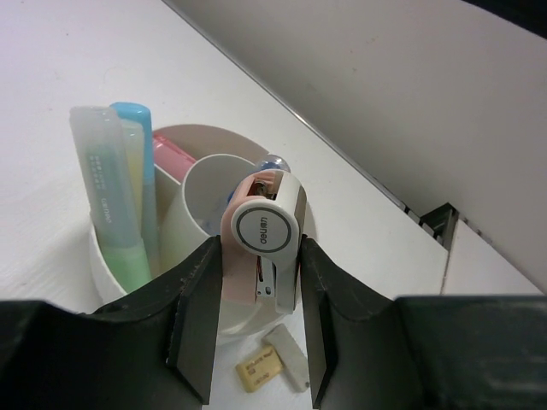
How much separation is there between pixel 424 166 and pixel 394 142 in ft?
0.188

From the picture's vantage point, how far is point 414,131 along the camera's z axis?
1.505 feet

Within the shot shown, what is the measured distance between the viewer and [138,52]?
37.2 centimetres

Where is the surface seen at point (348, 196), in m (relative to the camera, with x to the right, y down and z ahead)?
(0.091, -0.012, 0.428)

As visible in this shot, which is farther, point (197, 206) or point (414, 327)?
point (197, 206)

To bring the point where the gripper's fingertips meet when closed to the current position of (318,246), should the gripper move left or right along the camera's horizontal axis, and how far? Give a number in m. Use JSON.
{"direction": "right", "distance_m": 0.023}

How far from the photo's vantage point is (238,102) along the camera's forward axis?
1.349 feet

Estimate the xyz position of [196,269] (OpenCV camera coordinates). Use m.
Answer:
(-0.025, 0.020, 0.106)

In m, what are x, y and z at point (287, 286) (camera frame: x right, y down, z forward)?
(0.005, 0.035, 0.145)

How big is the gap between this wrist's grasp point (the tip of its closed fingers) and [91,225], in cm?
9.5

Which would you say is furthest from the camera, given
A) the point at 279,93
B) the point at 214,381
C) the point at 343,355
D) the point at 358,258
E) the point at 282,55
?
the point at 279,93

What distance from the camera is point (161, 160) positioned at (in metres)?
0.217

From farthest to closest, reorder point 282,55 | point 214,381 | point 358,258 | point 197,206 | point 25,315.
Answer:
point 282,55 > point 358,258 > point 214,381 > point 197,206 > point 25,315

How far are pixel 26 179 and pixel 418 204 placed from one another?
498 millimetres

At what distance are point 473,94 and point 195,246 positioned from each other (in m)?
0.385

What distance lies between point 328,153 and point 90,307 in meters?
0.328

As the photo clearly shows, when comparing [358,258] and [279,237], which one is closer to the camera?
[279,237]

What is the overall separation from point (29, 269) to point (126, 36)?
276 millimetres

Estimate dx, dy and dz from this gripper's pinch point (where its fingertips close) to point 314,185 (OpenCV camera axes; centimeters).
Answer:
(5.3, -4.2, 25.8)

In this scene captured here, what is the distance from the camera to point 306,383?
27.8cm

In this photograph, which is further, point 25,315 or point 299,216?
point 299,216

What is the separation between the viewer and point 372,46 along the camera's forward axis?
0.417m

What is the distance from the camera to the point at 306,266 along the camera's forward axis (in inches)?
4.81

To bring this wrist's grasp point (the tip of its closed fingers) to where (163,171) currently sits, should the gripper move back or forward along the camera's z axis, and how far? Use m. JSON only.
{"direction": "forward", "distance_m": 0.059}

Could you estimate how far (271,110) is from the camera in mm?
434

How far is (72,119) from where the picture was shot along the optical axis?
151 millimetres

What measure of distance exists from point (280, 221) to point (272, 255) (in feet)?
0.058
